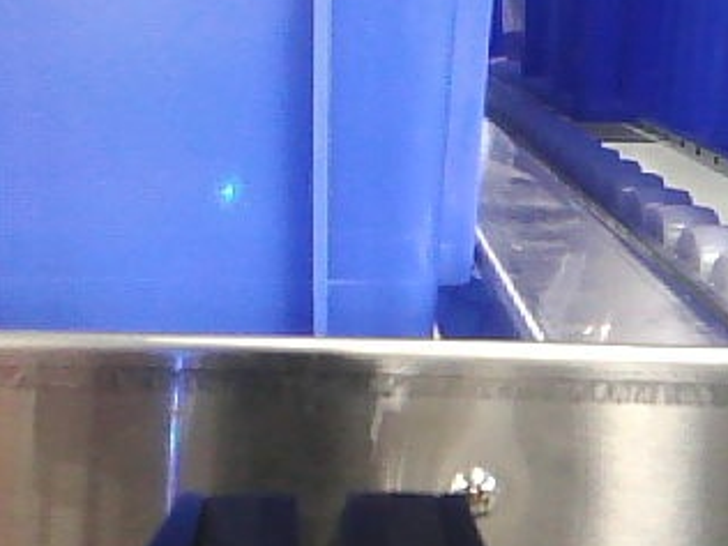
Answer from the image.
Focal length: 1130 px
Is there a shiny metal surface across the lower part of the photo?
Yes, a shiny metal surface runs across the lower part.
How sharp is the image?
Somewhat soft and grainy
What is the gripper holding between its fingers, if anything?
Nothing visible
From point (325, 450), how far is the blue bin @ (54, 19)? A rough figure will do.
9 cm
